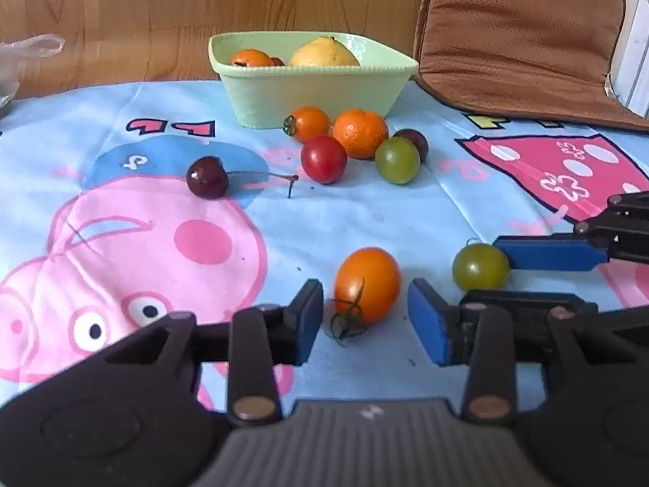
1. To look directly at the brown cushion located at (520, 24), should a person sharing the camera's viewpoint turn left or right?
right
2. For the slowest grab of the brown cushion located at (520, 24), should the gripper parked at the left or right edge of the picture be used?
left
